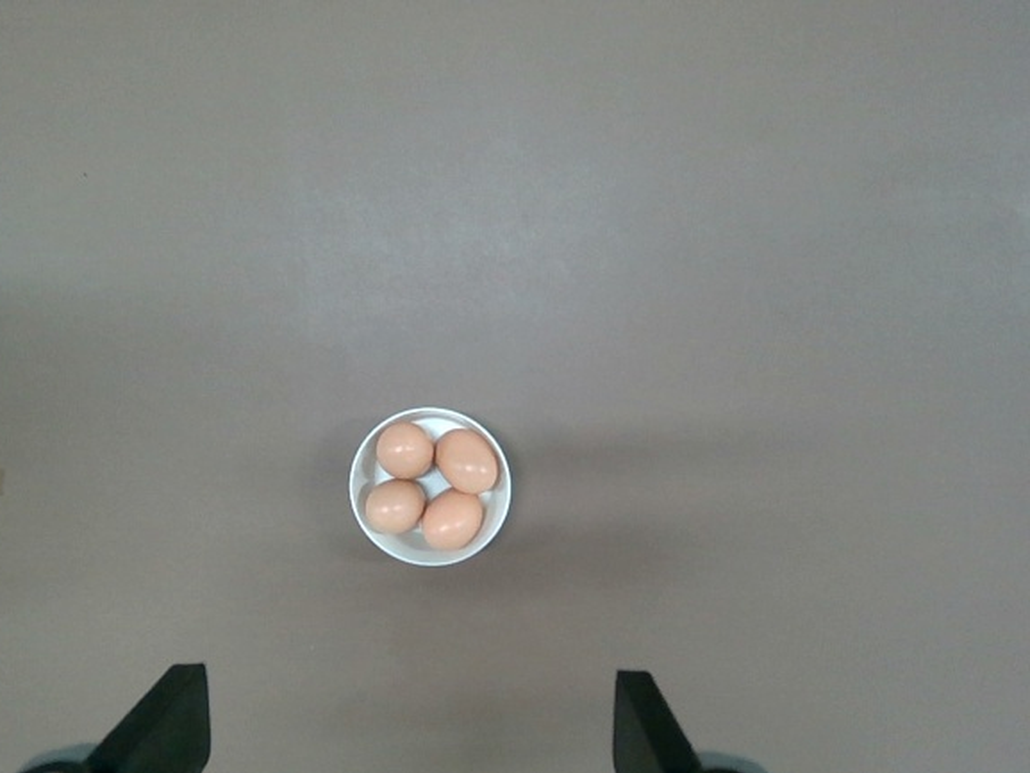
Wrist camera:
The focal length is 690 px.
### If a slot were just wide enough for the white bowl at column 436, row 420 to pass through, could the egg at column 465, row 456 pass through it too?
yes

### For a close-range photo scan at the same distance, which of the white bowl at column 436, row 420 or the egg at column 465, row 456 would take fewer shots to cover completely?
the egg

